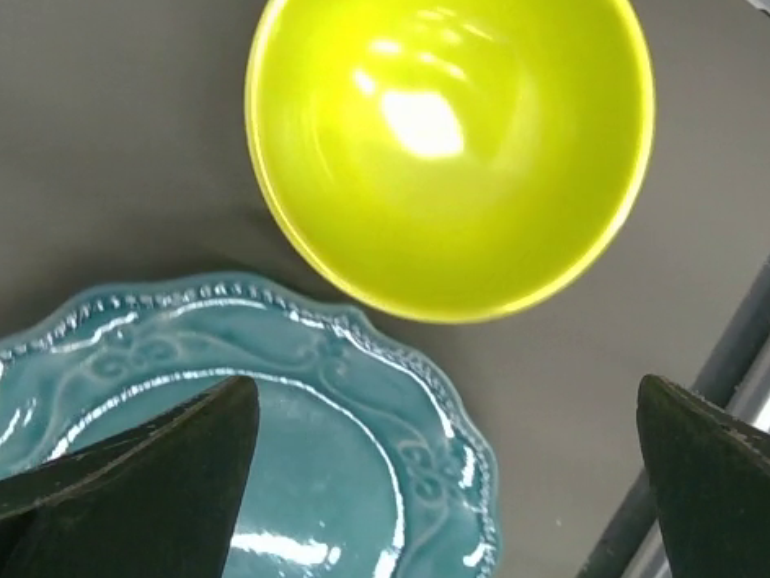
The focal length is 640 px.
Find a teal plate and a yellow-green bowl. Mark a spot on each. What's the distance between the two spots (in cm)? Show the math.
Teal plate: at (269, 477), depth ≈ 23.5 cm
Yellow-green bowl: at (451, 102), depth ≈ 21.8 cm
Gap across the image ≈ 14.9 cm
Depth gap = 23.5 - 21.8 = 1.7 cm
Total distance = √(gap across the image² + depth gap²) = √(14.9² + 1.7²) = 15.0 cm
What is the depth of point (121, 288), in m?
0.194
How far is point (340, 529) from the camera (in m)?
0.248
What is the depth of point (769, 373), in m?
0.295
